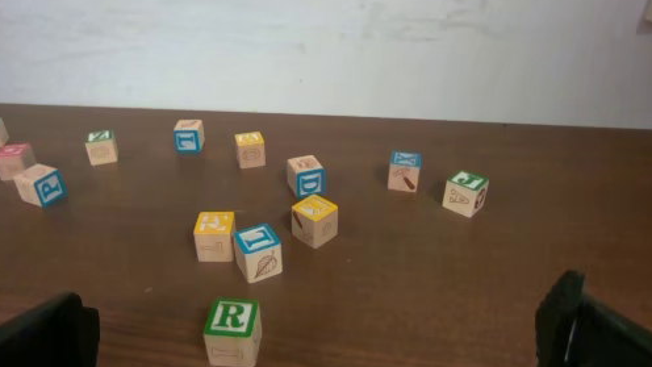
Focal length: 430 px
Question: distance from camera to the spot at (388,48) (inches)? No need to be exact. Number only.
Answer: 22

Question: Where in the image can you see a plain white wall?
Answer: (300,20)

